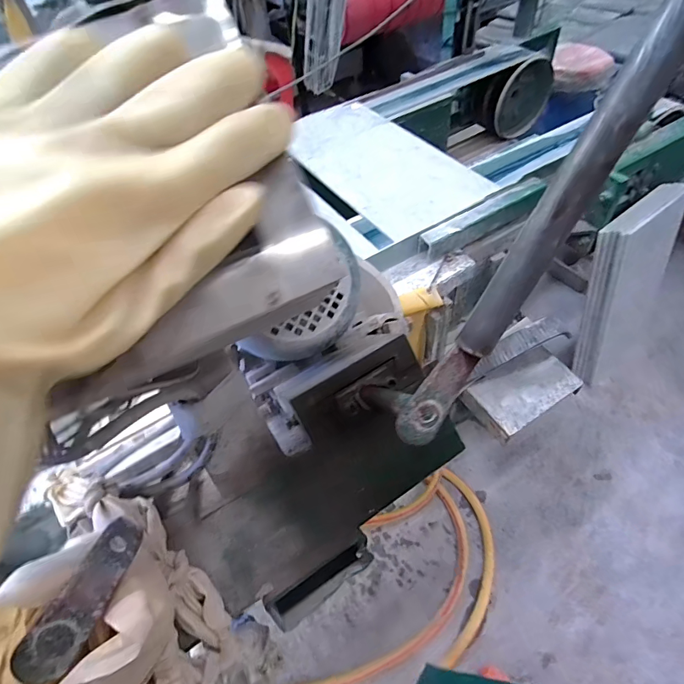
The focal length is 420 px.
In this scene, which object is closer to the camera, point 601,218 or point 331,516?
point 331,516

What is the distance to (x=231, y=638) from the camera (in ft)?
1.08

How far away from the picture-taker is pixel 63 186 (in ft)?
0.46

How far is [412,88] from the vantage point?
1.35 meters

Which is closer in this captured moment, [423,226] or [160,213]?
[160,213]

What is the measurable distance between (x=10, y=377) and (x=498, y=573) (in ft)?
4.41

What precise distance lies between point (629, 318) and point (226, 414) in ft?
5.34

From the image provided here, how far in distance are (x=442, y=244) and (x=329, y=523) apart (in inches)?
27.17

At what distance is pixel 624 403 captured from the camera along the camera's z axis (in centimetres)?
151.8

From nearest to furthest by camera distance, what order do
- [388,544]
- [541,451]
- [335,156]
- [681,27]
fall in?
[681,27]
[335,156]
[388,544]
[541,451]

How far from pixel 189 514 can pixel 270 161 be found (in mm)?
270

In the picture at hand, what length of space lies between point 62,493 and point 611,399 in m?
1.69

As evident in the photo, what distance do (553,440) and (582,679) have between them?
65.3 cm

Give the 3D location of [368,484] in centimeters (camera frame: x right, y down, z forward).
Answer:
(2.4, 12.8, 37.9)

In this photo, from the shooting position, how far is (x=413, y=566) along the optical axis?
47.66 inches

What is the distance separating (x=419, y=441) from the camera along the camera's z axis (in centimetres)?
27.5

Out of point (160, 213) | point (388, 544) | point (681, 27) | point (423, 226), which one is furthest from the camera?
point (388, 544)

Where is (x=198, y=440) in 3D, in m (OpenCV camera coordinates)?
(-0.115, 0.078, 0.336)

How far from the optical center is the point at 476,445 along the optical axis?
1399 millimetres

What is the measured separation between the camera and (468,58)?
141.6cm

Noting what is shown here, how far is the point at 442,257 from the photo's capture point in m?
0.93

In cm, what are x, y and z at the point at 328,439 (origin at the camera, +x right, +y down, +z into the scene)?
(-1.2, 8.6, 37.2)

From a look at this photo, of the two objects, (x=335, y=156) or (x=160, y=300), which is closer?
(x=160, y=300)
